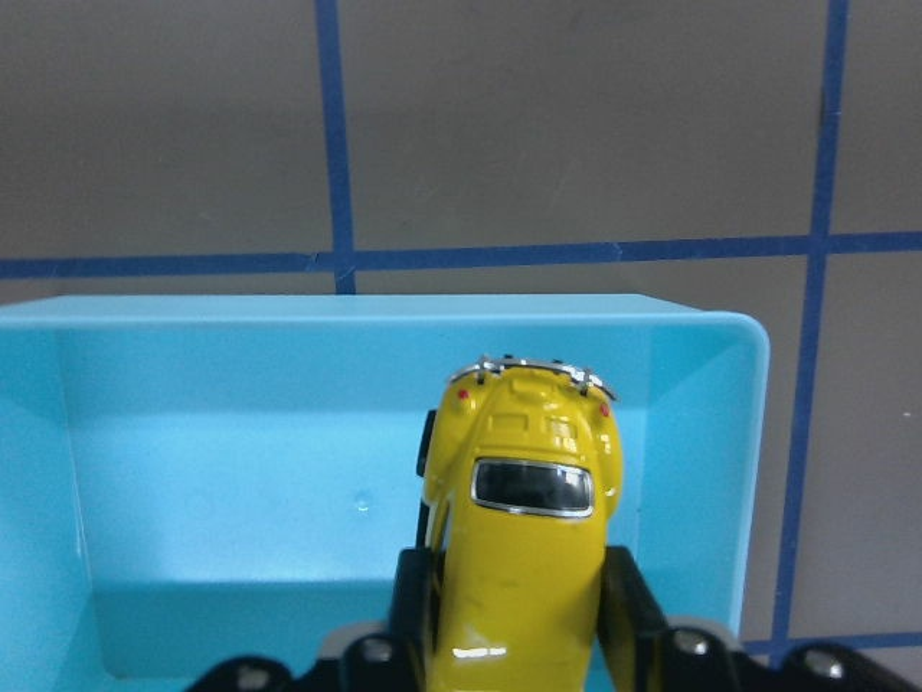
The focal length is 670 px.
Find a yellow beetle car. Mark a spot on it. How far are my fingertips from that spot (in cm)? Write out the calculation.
Where the fingertips would meet: pixel (514, 592), depth ≈ 16.0 cm
Yellow beetle car: pixel (523, 467), depth ≈ 14.0 cm
Ahead = object depth - fingertip depth = 14.0 - 16.0 = -2.0 cm
Right of the fingertips ≈ 0.1 cm
Down from the fingertips ≈ -3.3 cm
Straight-line distance = sqrt(ahead^2 + right^2 + down^2) = sqrt((-2.0)^2 + 0.1^2 + (-3.3)^2) = 3.9 cm
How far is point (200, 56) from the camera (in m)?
0.308
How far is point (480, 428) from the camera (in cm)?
14.7
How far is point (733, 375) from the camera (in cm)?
26.4
